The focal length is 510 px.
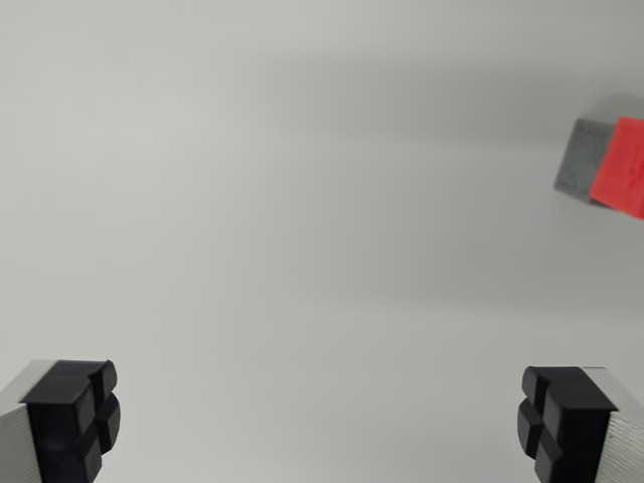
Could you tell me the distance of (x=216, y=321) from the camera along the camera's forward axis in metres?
0.43

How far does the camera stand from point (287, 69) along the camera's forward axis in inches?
14.57

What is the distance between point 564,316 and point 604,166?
14.8cm

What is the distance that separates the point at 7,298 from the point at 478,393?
40.4 centimetres

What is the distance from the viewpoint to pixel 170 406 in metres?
0.45

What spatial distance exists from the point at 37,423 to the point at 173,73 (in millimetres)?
327

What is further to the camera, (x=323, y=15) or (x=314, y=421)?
(x=314, y=421)

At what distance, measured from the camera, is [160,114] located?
37.8 cm

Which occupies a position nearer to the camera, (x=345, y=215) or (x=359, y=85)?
(x=359, y=85)

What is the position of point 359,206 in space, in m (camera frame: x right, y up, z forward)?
(0.024, 0.029, 0.400)

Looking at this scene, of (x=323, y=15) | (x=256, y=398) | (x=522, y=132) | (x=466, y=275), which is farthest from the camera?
(x=256, y=398)

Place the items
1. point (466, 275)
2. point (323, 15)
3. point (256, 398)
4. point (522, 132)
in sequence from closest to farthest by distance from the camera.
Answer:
1. point (323, 15)
2. point (522, 132)
3. point (466, 275)
4. point (256, 398)

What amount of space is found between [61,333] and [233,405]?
156 mm

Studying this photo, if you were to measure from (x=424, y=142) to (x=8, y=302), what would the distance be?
0.36m

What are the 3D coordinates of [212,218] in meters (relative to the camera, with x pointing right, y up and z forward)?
(-0.092, 0.019, 0.402)

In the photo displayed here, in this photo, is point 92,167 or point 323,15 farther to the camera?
point 92,167

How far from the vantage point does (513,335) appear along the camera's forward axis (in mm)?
434

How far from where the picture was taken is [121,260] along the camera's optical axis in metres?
0.41

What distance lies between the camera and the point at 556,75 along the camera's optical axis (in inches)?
14.70

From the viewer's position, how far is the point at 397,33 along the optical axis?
364 millimetres

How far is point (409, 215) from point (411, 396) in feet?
0.54

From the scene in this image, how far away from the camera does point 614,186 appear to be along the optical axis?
319mm

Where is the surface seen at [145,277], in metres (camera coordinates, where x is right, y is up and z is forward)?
(-0.149, -0.028, 0.415)
